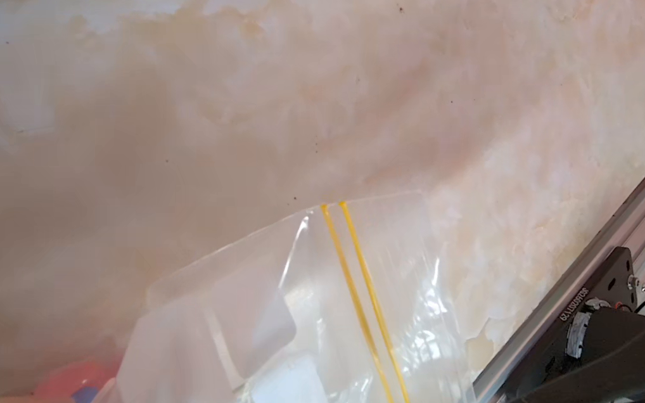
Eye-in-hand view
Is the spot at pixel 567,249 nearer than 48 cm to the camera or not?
yes
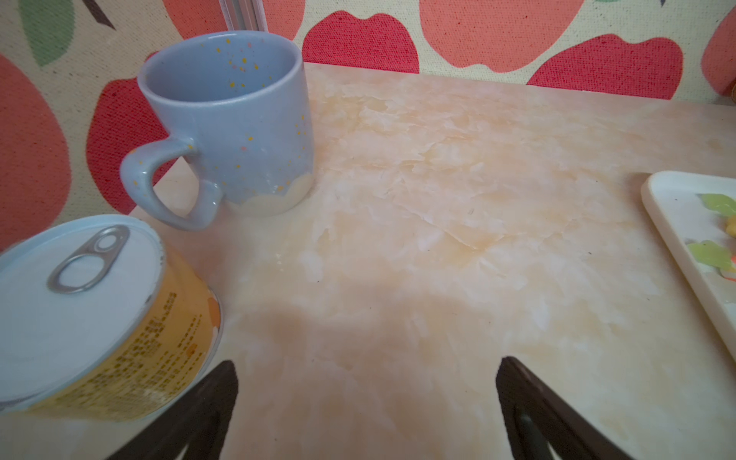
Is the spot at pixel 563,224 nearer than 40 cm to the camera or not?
yes
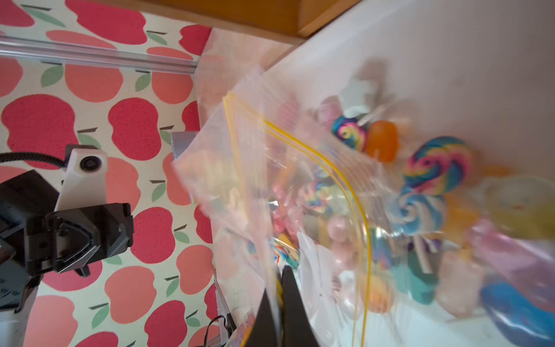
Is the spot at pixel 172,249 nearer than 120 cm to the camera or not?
yes
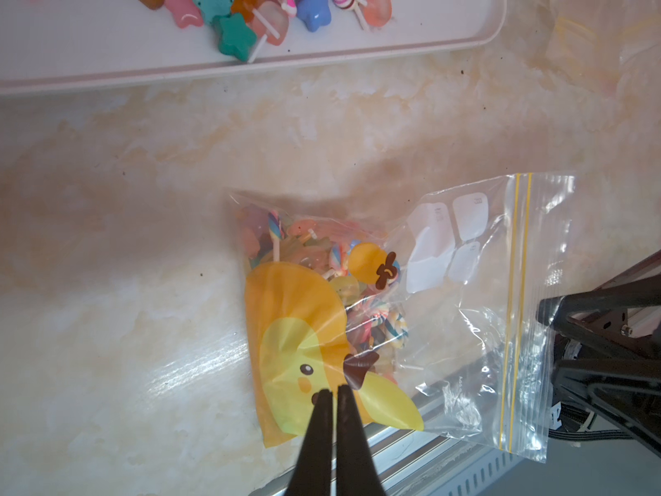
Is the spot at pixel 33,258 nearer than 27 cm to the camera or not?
yes
